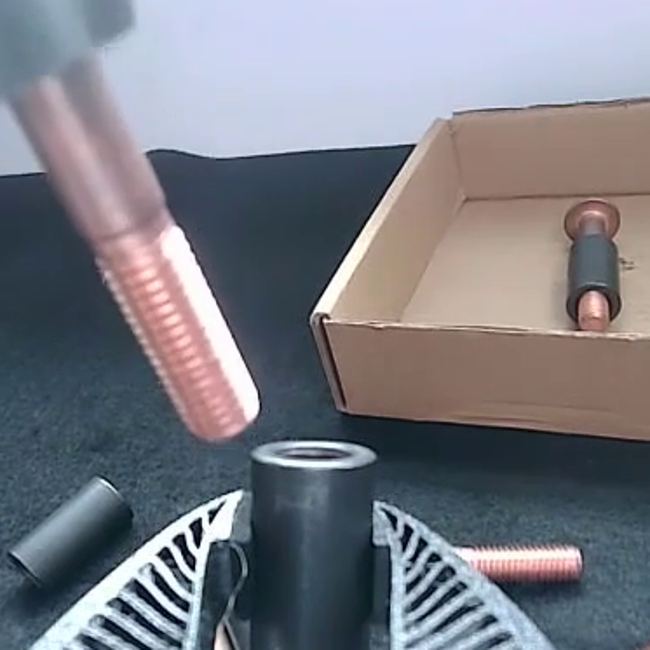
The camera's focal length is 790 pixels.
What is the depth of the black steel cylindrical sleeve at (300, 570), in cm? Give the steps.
True size ≈ 1.9 cm
Edges: (251, 569), (371, 573)
Size in the image = √((371 - 251)² + (573 - 569)²) = 120 px
Distance = focal length · true size / size in the image = 790 · 1.9 / 120 = 12.5 cm
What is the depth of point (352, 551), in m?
0.121
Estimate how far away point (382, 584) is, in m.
0.121
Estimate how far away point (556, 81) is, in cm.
41.3
